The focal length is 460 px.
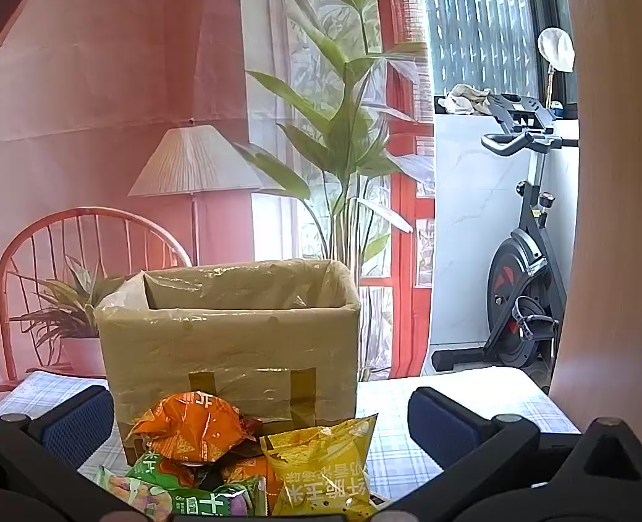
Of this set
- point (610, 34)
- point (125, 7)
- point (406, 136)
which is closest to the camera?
point (610, 34)

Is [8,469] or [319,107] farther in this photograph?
[319,107]

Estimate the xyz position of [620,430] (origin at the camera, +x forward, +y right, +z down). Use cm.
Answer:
(7.8, 6.5, 3.4)

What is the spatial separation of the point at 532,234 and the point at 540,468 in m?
1.512

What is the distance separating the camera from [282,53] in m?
0.790

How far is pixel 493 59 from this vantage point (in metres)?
1.890

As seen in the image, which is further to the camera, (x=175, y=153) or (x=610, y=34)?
(x=175, y=153)

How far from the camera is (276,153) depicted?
2.726 ft

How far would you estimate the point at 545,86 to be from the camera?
5.675 feet

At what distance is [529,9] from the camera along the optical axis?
1734 mm

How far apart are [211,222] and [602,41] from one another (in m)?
0.722

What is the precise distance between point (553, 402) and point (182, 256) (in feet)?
2.347

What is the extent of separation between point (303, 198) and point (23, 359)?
0.645 metres

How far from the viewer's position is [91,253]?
2.522 feet

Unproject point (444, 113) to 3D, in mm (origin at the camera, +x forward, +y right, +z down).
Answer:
(1756, 508, -589)

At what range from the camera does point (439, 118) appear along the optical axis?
1748 mm

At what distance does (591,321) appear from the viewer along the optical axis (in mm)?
605
